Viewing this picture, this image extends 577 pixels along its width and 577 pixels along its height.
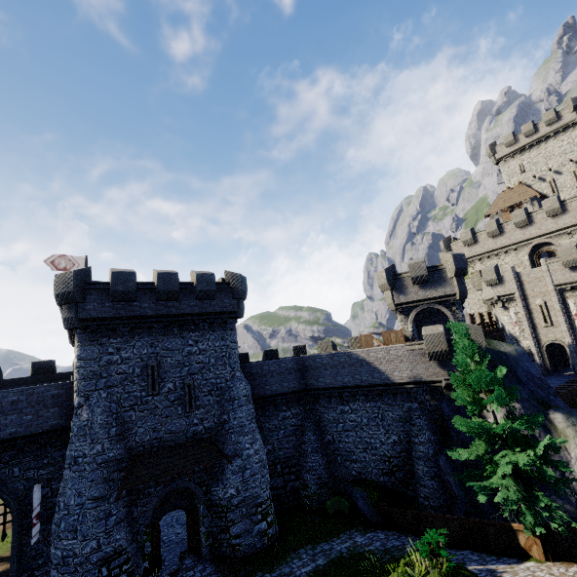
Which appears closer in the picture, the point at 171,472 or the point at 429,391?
the point at 171,472

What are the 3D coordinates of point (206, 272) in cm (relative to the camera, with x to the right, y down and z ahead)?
(-583, -112, 2178)

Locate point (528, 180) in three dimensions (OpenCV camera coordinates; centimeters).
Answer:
(3518, -1580, 4625)

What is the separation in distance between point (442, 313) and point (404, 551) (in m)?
19.0

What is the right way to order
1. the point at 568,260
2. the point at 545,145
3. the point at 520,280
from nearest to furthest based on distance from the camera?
the point at 568,260, the point at 520,280, the point at 545,145

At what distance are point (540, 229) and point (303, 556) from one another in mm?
38433

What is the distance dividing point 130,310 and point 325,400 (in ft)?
52.4

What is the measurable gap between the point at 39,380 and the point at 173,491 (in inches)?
466

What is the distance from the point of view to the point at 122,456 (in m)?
17.1

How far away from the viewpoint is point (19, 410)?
17.5 m

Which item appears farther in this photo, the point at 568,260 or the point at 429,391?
the point at 568,260

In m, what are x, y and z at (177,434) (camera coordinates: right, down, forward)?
(-6.79, 8.91, 19.12)

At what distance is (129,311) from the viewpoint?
61.5ft

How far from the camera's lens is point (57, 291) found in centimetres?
1718

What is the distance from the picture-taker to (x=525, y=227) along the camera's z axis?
118 feet

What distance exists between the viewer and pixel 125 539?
53.0 feet

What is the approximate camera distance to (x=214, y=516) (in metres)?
19.1

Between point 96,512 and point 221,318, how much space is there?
12091mm

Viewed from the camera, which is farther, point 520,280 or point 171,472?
point 520,280

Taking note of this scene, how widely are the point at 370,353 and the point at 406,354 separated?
2.51 m

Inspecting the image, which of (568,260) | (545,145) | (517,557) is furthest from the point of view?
(545,145)

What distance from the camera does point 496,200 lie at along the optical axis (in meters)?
48.7

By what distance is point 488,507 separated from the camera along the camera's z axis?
18109mm
